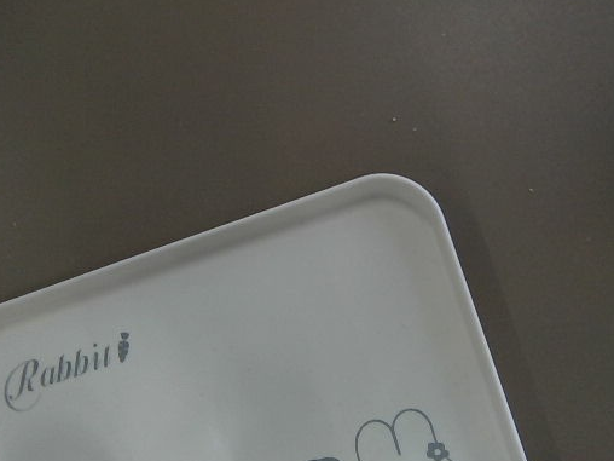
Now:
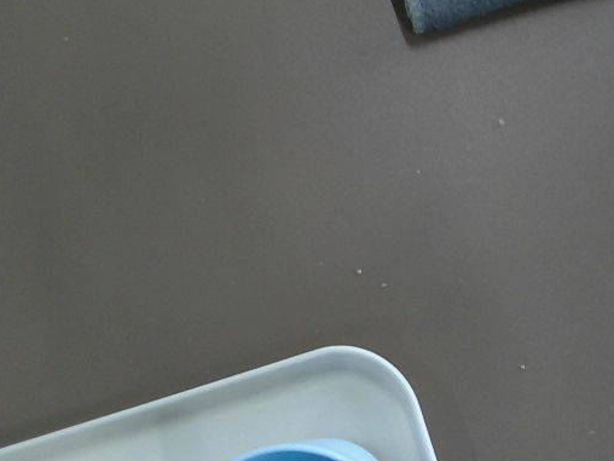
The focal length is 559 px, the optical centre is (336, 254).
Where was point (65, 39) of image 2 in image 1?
out of view
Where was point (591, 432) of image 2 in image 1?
[588, 239]
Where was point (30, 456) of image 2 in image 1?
[128, 274]
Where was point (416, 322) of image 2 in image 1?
[442, 157]
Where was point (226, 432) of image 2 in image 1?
[286, 250]
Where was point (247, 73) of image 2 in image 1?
out of view
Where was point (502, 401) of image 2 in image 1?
[513, 217]
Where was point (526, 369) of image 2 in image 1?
[534, 191]
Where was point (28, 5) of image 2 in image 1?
out of view
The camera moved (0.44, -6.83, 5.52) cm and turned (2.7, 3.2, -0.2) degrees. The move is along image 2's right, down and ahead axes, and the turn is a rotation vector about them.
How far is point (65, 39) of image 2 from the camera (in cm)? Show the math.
In image 1: out of view, so can't triangulate
Depth ≈ 30.0 cm
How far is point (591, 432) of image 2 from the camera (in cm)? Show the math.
In image 1: (588, 239)
Lens distortion: small
Corrected for the turn = (588, 239) rotated by (-2.7, -3.2, 0.2) degrees = (551, 266)
Parallax in y = 266 - 432 = -166 px
Pixels from centre = 266 - 254 = 12 px
Depth = (focal length × move down - pixels from centre × move ahead) / parallax = (559 × (-6.83) - 12 × 5.52) / (-166) = (-3817.97 - 66.24) / (-166) = -3884.21 / (-166) = 23.4 cm
